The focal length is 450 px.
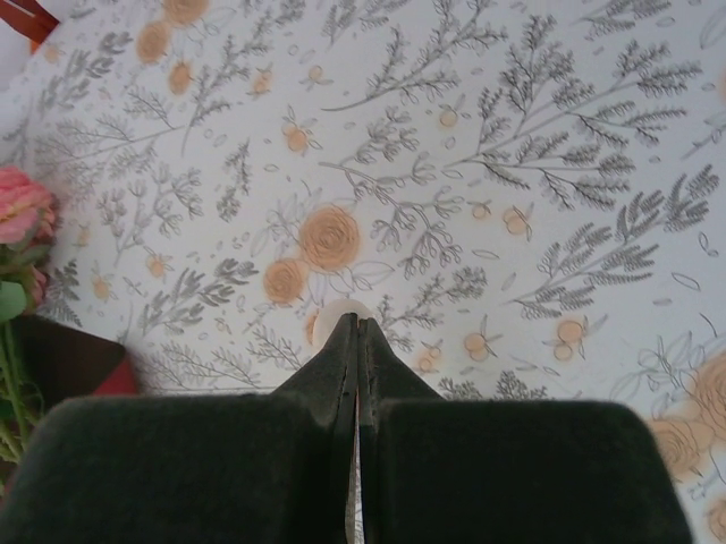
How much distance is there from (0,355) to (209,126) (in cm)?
23.0

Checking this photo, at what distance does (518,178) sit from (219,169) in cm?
19.1

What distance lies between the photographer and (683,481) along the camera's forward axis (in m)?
0.206

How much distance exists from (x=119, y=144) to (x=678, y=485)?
0.403 m

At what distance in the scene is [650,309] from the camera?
211 millimetres

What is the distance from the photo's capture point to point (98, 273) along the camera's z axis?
0.338m

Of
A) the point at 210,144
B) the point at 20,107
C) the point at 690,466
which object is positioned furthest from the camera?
the point at 20,107

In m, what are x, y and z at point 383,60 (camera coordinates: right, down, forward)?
(0.011, -0.122, 0.257)

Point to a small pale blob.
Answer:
[336,317]

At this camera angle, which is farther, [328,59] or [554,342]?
[328,59]

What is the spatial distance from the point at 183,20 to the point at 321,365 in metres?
0.309

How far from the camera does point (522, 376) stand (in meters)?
0.231

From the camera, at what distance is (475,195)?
0.785ft

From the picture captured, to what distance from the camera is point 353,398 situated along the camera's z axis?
0.082 meters

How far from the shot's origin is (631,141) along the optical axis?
8.40 inches

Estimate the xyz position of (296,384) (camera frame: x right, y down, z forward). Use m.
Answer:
(-0.014, 0.023, 0.088)

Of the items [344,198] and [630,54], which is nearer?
[630,54]

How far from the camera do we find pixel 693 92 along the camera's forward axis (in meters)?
0.205
